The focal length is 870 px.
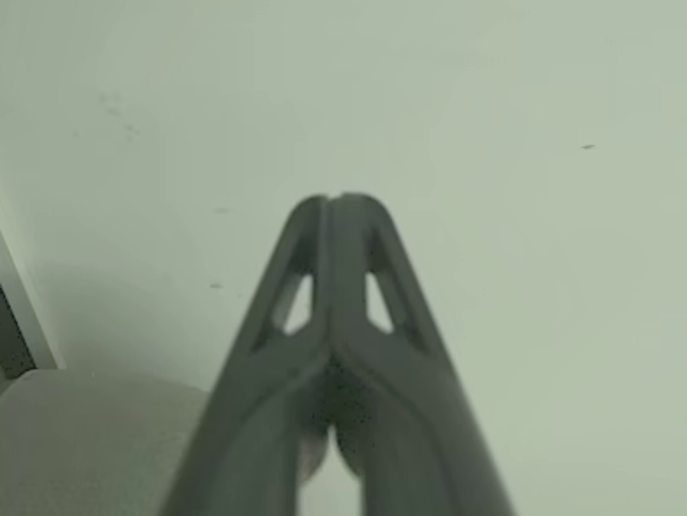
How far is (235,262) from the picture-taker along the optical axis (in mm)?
757

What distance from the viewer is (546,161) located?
66.7cm

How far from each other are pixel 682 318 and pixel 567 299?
8.9cm

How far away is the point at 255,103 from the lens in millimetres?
664

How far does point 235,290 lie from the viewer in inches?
30.51

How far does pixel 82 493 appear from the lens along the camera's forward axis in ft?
2.257

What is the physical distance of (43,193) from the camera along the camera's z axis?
720 mm

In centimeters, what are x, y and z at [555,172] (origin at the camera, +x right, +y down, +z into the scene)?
(16.5, -6.7, 66.4)

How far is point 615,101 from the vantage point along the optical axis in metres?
0.637

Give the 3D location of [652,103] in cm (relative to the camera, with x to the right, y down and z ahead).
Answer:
(22.6, -11.3, 62.2)

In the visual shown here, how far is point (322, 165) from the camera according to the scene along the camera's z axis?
690 mm

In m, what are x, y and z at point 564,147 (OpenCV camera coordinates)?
(0.170, -0.085, 0.656)

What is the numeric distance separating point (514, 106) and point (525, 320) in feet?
0.609

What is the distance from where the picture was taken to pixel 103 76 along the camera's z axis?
65.5 cm
